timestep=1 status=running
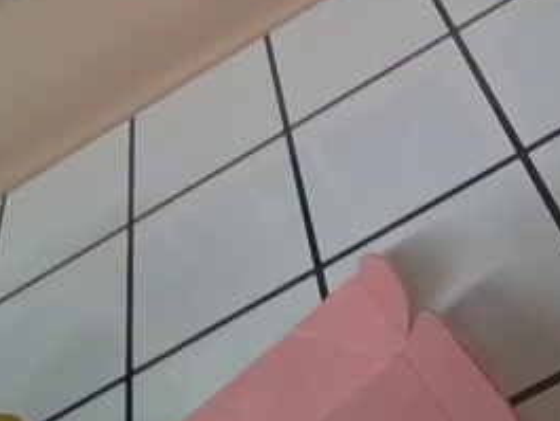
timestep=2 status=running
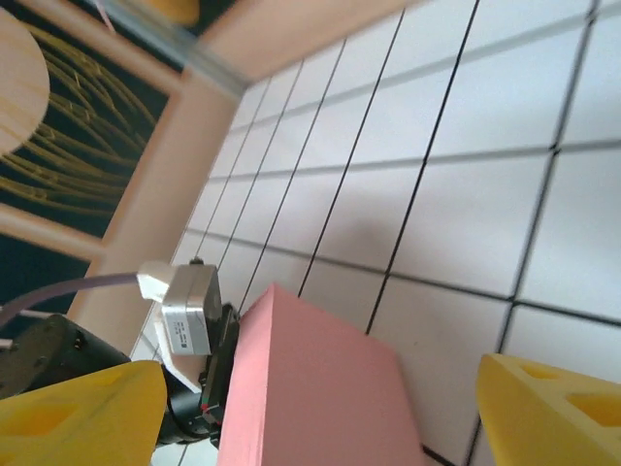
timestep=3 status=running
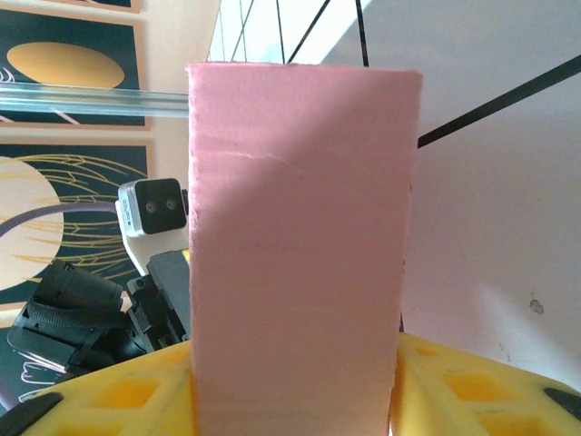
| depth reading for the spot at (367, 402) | 7.5 centimetres |
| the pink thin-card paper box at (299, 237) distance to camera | 6.8 centimetres |
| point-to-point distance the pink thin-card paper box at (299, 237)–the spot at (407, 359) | 3.5 centimetres |
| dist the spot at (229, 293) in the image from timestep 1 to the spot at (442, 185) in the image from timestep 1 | 10.9 centimetres |
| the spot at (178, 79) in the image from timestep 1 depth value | 53.7 centimetres |
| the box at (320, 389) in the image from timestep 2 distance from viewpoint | 18.9 centimetres |
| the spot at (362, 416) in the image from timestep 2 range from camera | 19.6 centimetres |
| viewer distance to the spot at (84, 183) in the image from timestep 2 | 67.9 centimetres |
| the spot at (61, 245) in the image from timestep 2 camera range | 66.7 centimetres |
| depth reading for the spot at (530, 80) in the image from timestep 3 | 9.6 centimetres |
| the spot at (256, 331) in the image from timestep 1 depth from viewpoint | 36.4 centimetres |
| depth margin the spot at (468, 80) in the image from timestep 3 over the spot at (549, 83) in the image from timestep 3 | 2.3 centimetres |
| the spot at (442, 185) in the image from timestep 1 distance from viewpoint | 35.2 centimetres |
